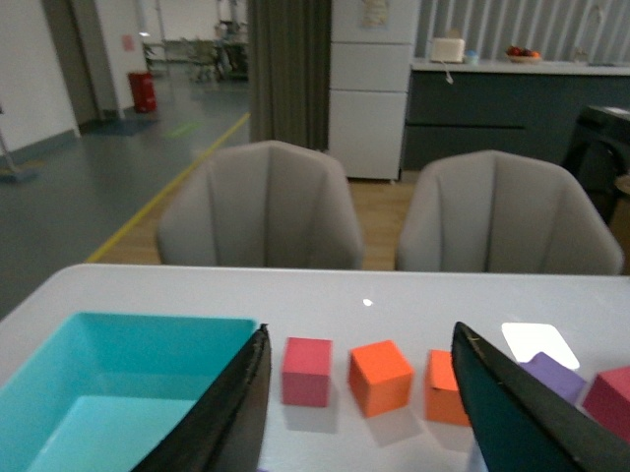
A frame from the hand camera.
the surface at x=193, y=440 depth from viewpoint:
6 centimeters
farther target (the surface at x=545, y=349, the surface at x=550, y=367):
The surface at x=545, y=349
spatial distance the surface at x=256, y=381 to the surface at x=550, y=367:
49 centimeters
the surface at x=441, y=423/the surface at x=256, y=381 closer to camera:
The surface at x=256, y=381
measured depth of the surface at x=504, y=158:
95 centimeters
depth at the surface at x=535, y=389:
7 centimeters
